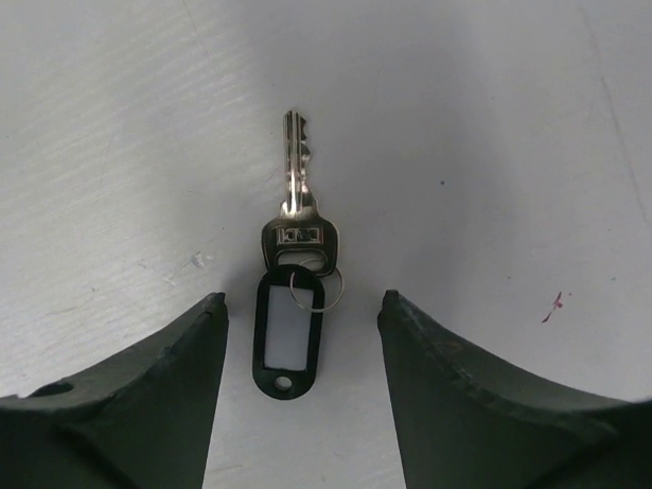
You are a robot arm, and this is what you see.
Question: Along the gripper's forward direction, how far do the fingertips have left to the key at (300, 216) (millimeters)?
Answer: 20 millimeters

